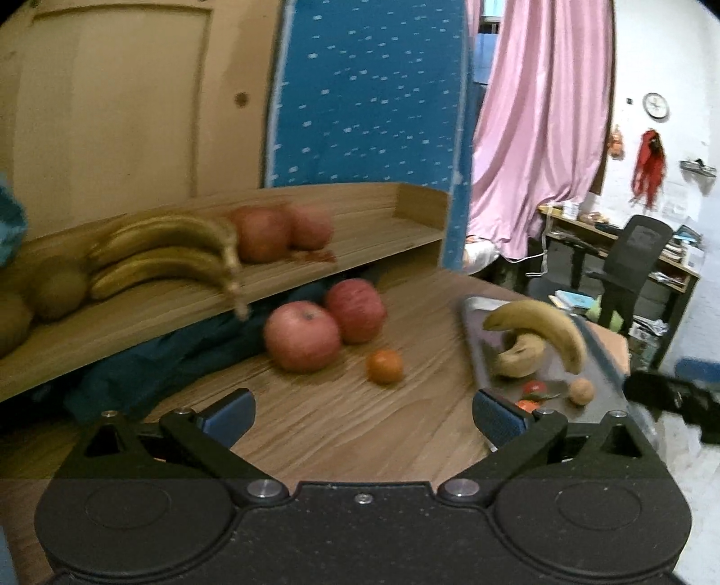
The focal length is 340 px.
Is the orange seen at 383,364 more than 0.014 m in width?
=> yes
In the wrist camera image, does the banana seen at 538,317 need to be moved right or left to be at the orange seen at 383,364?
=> left
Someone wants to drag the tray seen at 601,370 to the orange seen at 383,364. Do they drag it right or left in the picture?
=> left
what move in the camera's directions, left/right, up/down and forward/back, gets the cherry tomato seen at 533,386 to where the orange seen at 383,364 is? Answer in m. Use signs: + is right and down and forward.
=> (-0.138, -0.023, +0.014)
